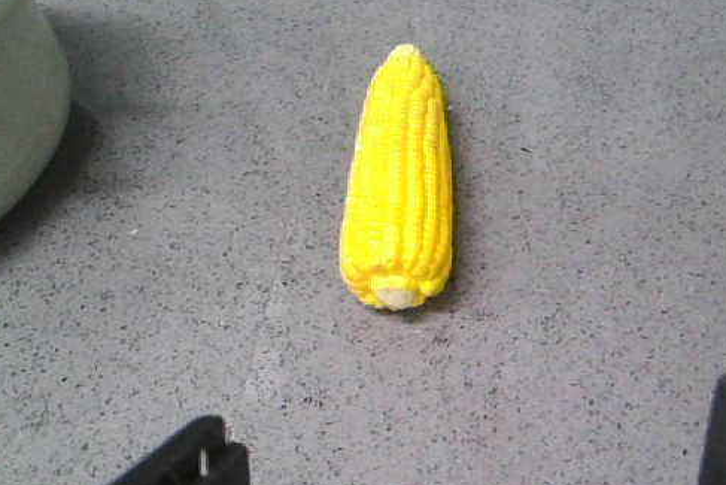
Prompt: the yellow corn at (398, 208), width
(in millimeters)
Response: 48

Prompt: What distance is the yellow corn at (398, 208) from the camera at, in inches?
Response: 13

